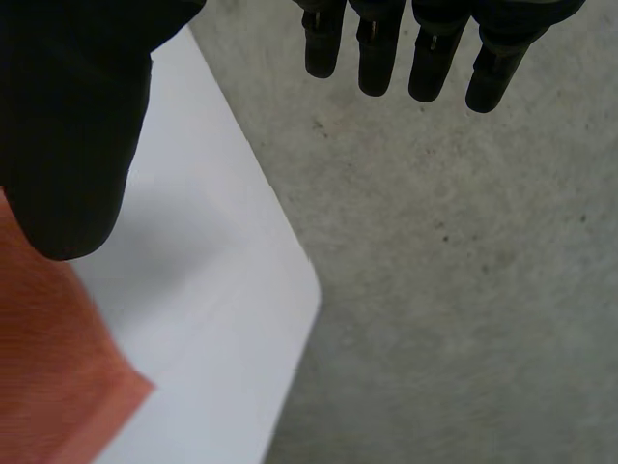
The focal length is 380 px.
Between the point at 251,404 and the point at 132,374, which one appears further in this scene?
the point at 251,404

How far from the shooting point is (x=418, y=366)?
0.64m

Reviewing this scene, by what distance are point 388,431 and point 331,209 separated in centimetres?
43.2

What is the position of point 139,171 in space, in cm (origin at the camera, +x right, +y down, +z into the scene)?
(-14.1, -4.8, 32.1)

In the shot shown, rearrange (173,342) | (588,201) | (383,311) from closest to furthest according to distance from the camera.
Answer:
(173,342) → (588,201) → (383,311)

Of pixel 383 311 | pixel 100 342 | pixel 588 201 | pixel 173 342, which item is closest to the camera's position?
pixel 100 342

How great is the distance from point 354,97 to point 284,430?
63.7 cm

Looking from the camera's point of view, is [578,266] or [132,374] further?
[578,266]

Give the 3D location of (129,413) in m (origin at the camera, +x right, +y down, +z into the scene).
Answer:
(-0.106, 0.111, 0.228)

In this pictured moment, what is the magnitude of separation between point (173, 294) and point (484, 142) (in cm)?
44.0

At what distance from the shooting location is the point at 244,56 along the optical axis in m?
0.55

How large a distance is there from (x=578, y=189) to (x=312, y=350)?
477 mm

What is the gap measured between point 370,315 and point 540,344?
26.2 cm

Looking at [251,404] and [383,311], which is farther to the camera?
[383,311]

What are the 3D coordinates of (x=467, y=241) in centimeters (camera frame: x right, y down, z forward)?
(23.8, 1.8, 55.8)

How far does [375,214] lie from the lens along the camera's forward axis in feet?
1.89

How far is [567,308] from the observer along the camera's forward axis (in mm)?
556

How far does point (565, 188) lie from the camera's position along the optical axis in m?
0.51

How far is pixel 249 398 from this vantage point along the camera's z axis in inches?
13.27

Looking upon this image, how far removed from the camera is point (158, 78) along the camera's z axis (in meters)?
0.41

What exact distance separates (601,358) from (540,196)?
0.27m

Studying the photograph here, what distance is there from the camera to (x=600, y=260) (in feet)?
1.73

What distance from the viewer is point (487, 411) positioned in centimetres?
63.8
